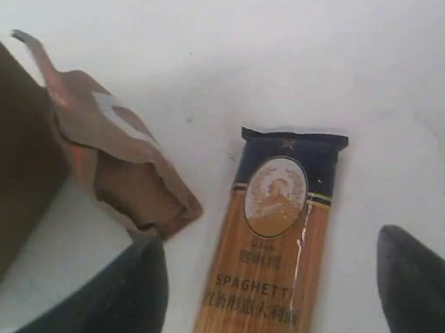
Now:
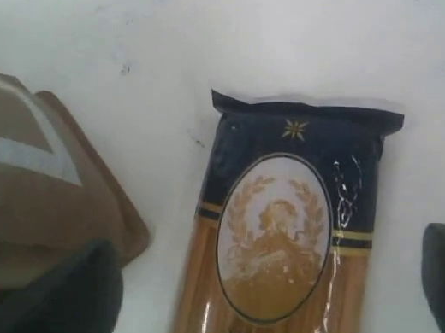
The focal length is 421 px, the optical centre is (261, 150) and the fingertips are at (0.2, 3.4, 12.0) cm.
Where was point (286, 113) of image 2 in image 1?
[283, 137]
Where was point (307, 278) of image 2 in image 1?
[293, 215]
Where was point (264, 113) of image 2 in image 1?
[271, 137]
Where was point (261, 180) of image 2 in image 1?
[269, 169]
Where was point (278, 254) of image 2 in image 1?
[278, 204]
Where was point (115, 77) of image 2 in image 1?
[183, 124]
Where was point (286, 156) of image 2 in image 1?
[283, 157]
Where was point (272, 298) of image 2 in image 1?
[274, 225]
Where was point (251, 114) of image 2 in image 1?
[263, 138]
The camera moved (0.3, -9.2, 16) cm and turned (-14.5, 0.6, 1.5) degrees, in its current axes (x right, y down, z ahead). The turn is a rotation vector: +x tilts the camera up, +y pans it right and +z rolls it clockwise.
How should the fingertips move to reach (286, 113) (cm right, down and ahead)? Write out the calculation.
Same point in image 1: (283, 137)
Lens distortion: small
Without the rotation = (283, 137) rotated by (14.5, -0.6, -1.5) degrees = (278, 27)
Parallax in y = 27 - 113 = -86 px
Pixels from centre = 27 - 150 = -123 px
Depth = (focal length · move down - pixels from centre · move ahead) / parallax = (421 · (-9.2) - (-123) · 16) / (-86) = (-3873.2 - (-1968)) / (-86) = -1905.2 / (-86) = 22.2 cm
Right of the camera = (x - centre x) · depth / focal length = (286 - 261) · 22.2 / 421 = 1.3 cm
Down from the camera = (y - centre y) · depth / focal length = (113 - 150) · 22.2 / 421 = -2.0 cm
Offset = (right, down, depth) - fingertips = (1.3, -2.0, 22.2) - (0.2, 3.4, 12.0) = (1.1, -5.4, 10.2) cm
Between the fingers? no
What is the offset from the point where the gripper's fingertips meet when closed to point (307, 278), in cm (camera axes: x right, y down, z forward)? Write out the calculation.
Same point in image 1: (293, 215)
Lens distortion: small
Without the rotation = (293, 215) rotated by (14.5, -0.6, -1.5) degrees = (289, 107)
Parallax in y = 107 - 278 = -171 px
Pixels from centre = 107 - 150 = -43 px
Depth = (focal length · move down - pixels from centre · move ahead) / parallax = (421 · (-9.2) - (-43) · 16) / (-171) = (-3873.2 - (-688)) / (-171) = -3185.2 / (-171) = 18.6 cm
Right of the camera = (x - centre x) · depth / focal length = (307 - 261) · 18.6 / 421 = 2.0 cm
Down from the camera = (y - centre y) · depth / focal length = (278 - 150) · 18.6 / 421 = 5.7 cm
Offset = (right, down, depth) - fingertips = (2.0, 5.7, 18.6) - (0.2, 3.4, 12.0) = (1.8, 2.3, 6.6) cm
Between the fingers? no
